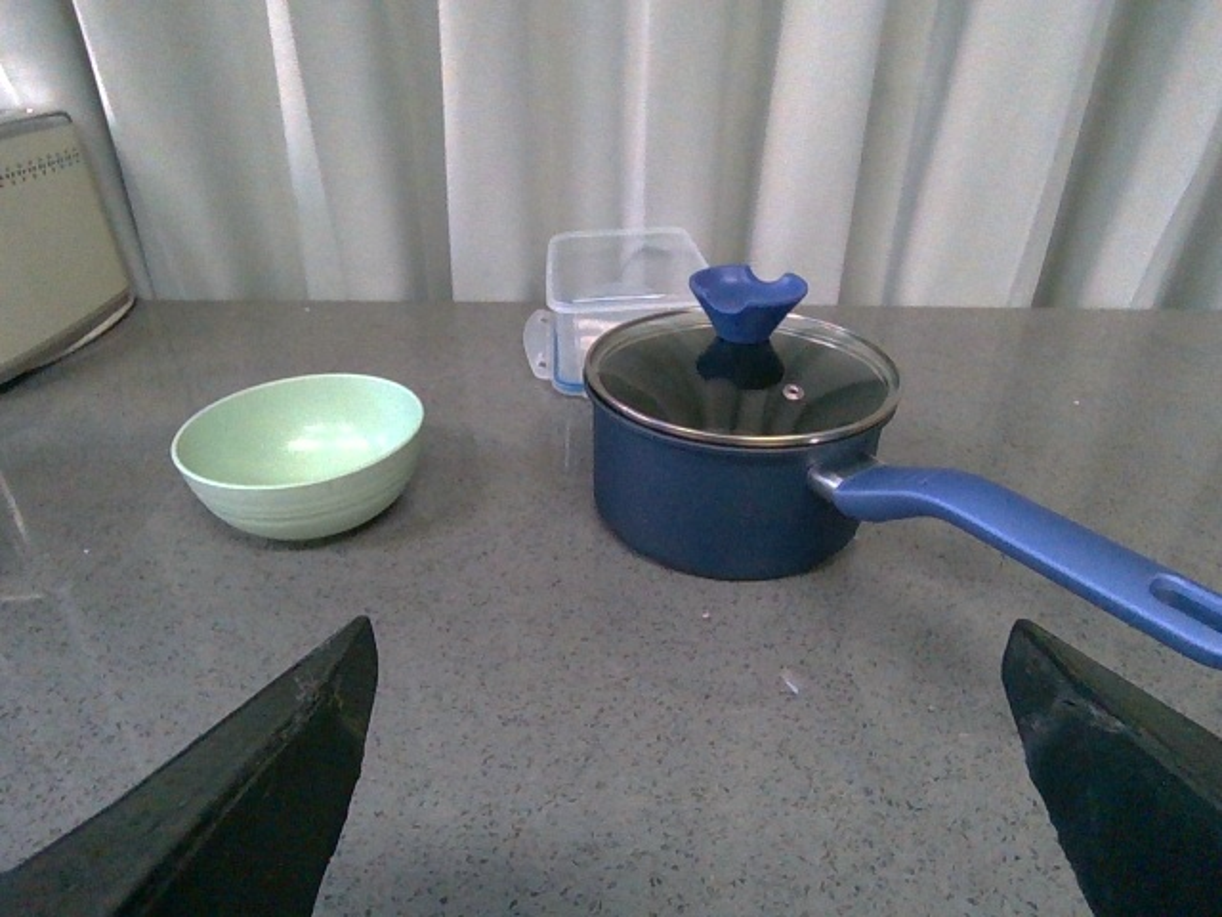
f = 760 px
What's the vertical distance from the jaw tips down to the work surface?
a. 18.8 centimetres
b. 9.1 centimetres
a
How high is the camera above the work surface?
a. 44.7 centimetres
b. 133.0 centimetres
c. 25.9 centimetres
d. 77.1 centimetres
c
